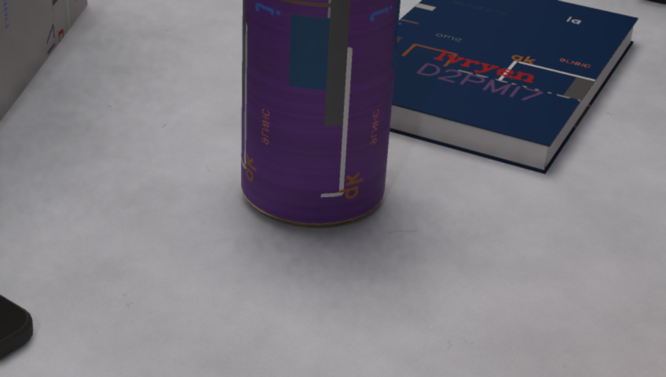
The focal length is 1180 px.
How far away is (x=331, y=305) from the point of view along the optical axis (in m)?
0.475

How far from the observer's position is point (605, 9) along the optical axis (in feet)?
2.464

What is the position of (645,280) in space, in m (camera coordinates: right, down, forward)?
(0.133, 0.039, 0.501)

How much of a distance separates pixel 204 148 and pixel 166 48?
116 millimetres

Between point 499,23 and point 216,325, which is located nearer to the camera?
point 216,325

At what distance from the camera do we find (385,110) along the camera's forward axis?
1.664ft

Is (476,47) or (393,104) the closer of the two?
(393,104)

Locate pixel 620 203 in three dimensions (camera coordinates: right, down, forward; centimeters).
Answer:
(13.5, 0.7, 55.3)

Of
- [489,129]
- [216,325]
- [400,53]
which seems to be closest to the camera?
[216,325]

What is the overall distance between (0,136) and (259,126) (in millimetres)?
151

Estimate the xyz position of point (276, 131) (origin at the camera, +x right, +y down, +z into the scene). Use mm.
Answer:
(-24, -24, 497)

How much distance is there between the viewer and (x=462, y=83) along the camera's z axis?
61.4cm

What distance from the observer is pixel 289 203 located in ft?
1.682

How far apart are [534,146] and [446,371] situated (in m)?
0.163

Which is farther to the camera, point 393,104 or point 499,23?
point 499,23

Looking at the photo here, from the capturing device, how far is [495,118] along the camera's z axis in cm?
58.4

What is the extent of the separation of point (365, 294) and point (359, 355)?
1.52 inches

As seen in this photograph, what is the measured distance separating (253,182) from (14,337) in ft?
0.429

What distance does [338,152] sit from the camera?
49.9 cm

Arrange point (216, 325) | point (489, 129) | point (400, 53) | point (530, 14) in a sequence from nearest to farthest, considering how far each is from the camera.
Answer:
point (216, 325) → point (489, 129) → point (400, 53) → point (530, 14)

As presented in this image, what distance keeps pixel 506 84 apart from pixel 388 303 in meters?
0.184

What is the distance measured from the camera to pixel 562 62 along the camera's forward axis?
2.107 ft

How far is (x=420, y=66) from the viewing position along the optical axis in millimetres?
630
